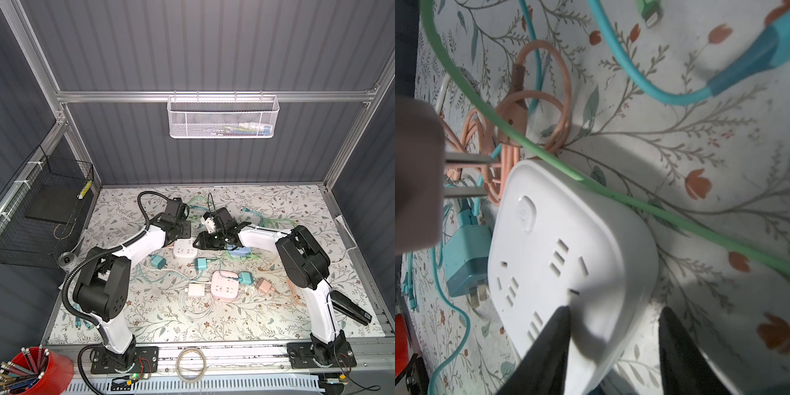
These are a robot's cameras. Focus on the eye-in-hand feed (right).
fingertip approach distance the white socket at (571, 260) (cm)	1.1
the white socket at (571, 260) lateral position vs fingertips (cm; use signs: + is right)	-1.8
